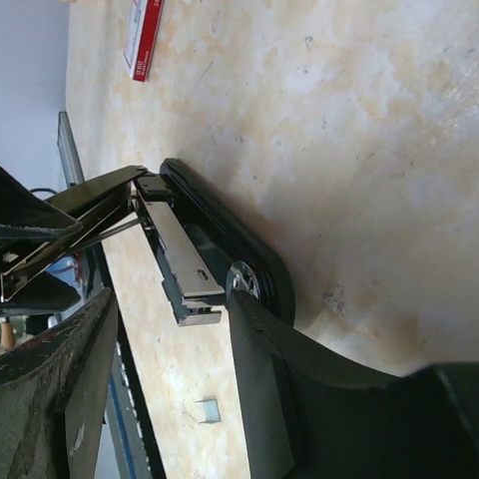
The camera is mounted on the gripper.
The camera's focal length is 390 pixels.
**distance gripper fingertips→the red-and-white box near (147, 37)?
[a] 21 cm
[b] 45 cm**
a

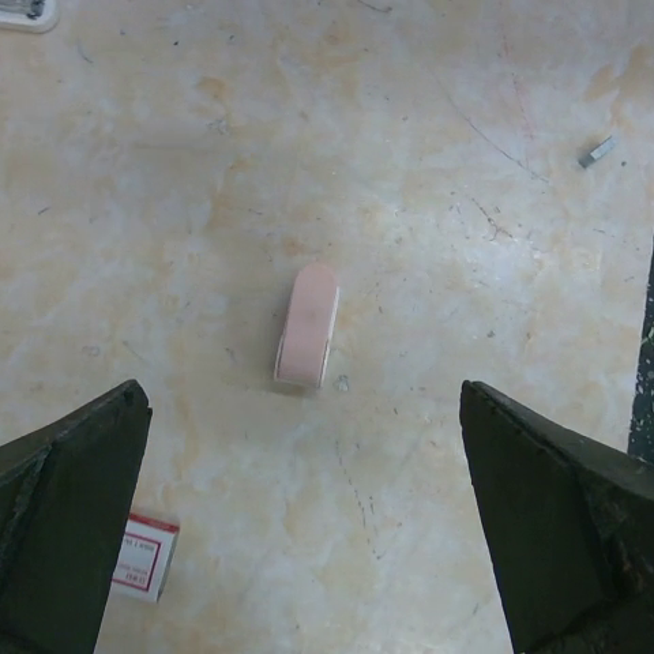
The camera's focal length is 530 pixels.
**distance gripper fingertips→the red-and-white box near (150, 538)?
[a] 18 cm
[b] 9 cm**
a

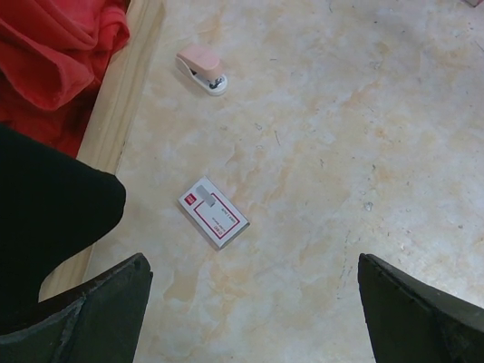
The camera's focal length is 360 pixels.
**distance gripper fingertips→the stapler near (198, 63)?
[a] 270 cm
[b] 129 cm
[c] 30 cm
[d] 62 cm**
c

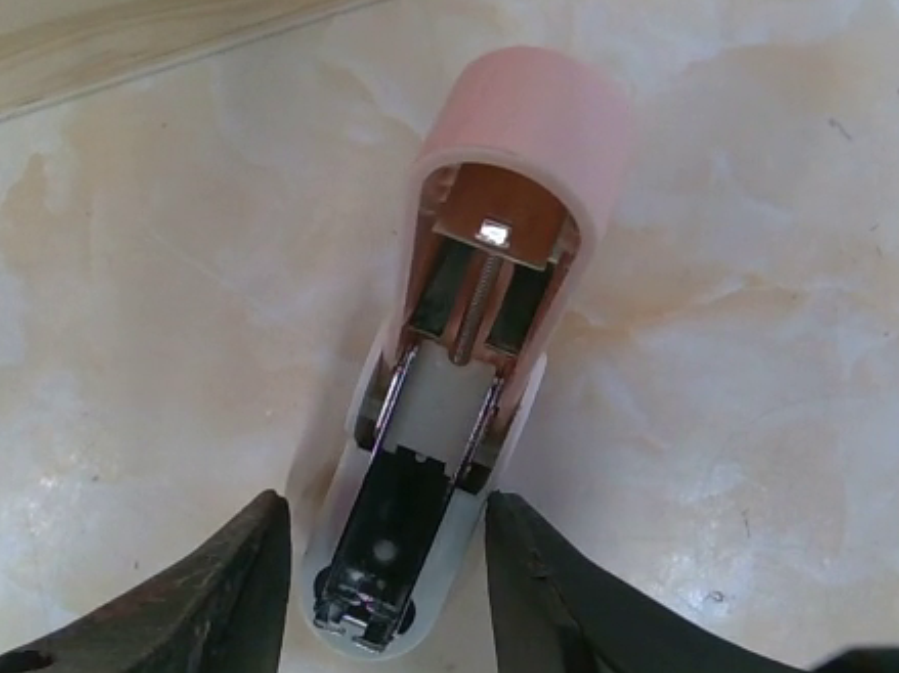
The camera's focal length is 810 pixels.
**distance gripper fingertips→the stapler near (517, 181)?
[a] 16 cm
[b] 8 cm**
b

